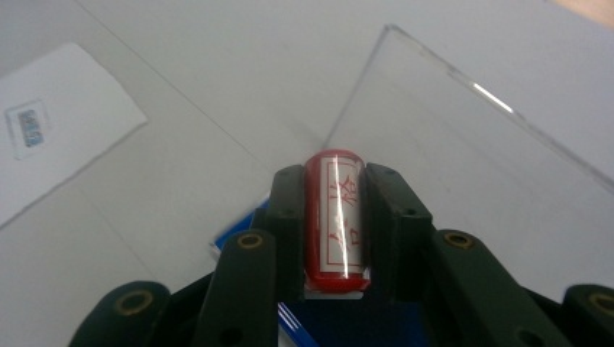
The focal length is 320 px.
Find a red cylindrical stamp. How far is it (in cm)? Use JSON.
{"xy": [335, 265], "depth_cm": 8.4}
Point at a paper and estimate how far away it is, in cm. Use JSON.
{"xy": [68, 110], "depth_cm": 22.0}
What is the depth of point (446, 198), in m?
0.20
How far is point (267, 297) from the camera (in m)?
0.05
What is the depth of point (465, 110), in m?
0.23
